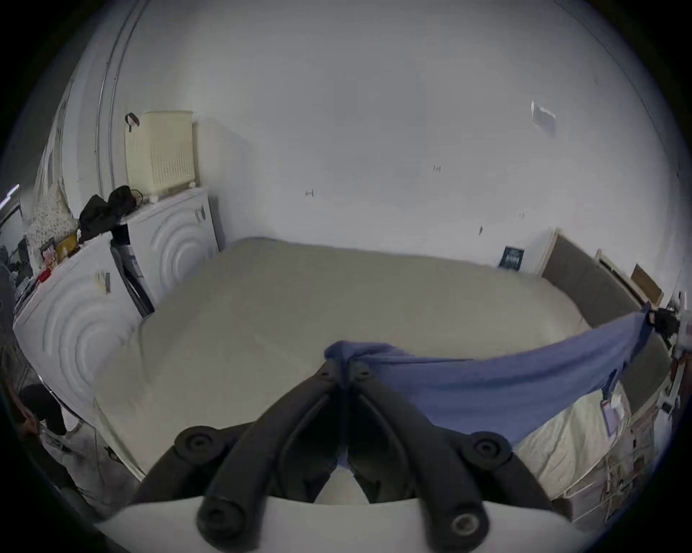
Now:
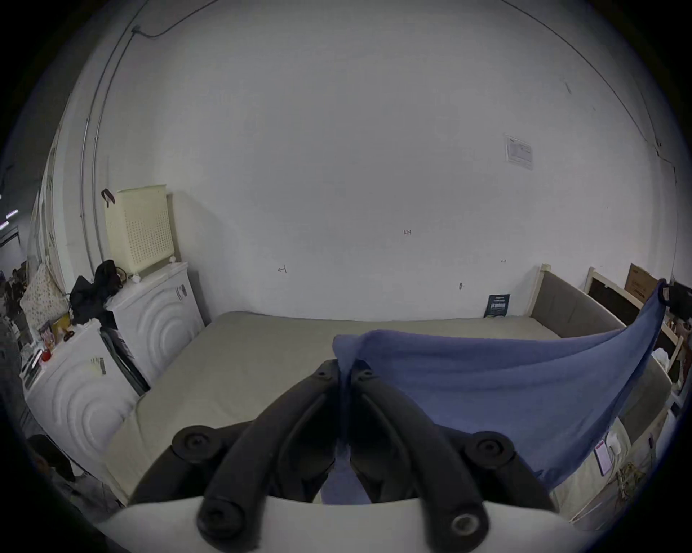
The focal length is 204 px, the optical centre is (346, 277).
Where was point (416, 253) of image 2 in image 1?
[443, 189]
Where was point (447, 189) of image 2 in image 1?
[476, 136]
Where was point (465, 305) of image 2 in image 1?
[483, 251]
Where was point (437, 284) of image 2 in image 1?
[459, 224]
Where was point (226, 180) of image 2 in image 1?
[260, 105]
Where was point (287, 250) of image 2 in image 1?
[317, 173]
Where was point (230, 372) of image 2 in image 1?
[250, 285]
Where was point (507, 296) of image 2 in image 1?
[522, 251]
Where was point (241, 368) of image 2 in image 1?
[262, 281]
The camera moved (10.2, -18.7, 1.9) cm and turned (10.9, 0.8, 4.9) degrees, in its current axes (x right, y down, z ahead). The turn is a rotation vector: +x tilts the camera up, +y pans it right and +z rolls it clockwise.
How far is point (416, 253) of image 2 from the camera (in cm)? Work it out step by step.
Same point in image 1: (443, 189)
Lens distortion: too large to triangulate
Depth: about 96.8 cm
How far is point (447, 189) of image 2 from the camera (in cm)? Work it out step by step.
Same point in image 1: (476, 136)
Lens distortion: too large to triangulate
Depth: about 84.0 cm
